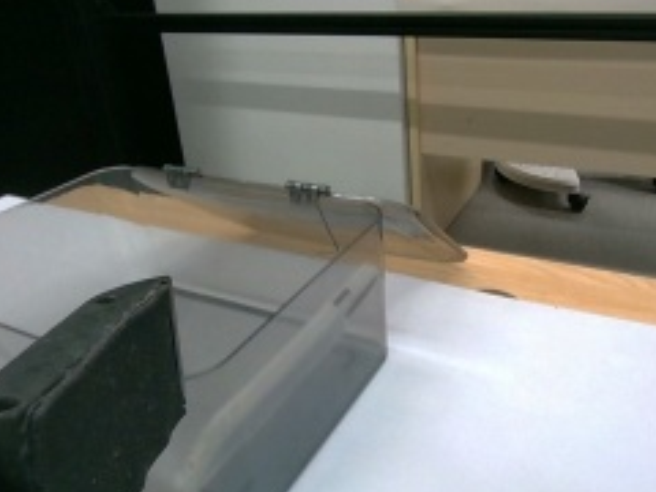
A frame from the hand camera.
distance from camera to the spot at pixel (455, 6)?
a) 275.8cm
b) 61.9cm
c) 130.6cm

c

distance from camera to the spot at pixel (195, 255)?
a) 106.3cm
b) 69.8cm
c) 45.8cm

c

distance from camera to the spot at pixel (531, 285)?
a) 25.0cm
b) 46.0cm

b

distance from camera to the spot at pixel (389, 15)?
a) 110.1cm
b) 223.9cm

a

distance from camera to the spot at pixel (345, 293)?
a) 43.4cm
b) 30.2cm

b

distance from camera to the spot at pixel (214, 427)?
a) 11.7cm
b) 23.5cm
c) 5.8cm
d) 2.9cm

b

